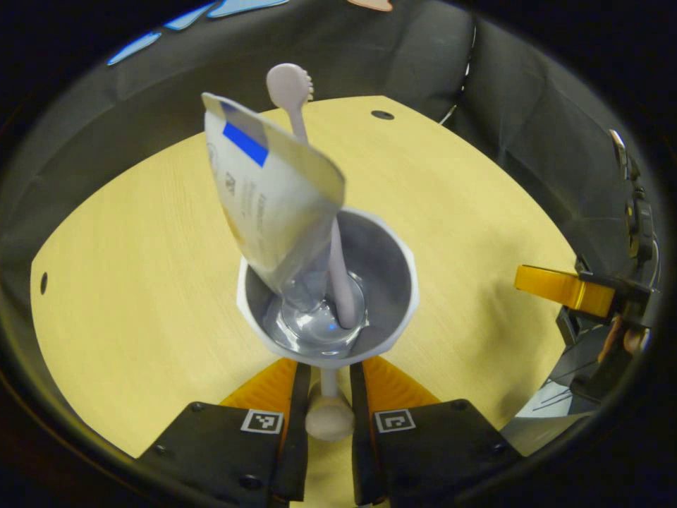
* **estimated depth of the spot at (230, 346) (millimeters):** 181
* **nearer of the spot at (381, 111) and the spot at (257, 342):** spot at (257, 342)
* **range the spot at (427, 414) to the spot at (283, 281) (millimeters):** 85
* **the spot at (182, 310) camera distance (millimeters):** 194
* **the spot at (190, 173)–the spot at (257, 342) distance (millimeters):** 334
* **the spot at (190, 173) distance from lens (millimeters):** 302
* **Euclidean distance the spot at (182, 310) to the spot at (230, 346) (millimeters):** 75
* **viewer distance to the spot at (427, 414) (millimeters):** 61
